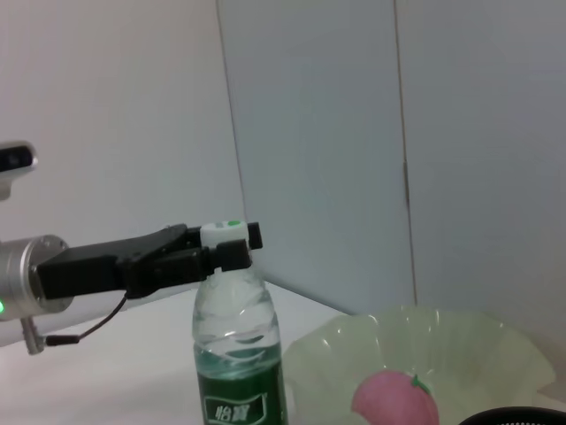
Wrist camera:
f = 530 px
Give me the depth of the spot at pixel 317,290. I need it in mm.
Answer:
In this image, the depth of the spot at pixel 317,290 is roughly 761 millimetres.
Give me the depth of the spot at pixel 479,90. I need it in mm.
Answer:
In this image, the depth of the spot at pixel 479,90 is roughly 463 millimetres.
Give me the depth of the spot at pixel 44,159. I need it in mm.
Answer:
In this image, the depth of the spot at pixel 44,159 is roughly 739 millimetres.
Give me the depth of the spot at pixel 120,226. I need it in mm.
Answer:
In this image, the depth of the spot at pixel 120,226 is roughly 805 millimetres.
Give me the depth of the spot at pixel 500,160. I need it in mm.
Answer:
In this image, the depth of the spot at pixel 500,160 is roughly 460 millimetres.
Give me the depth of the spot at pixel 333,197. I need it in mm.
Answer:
In this image, the depth of the spot at pixel 333,197 is roughly 677 millimetres.
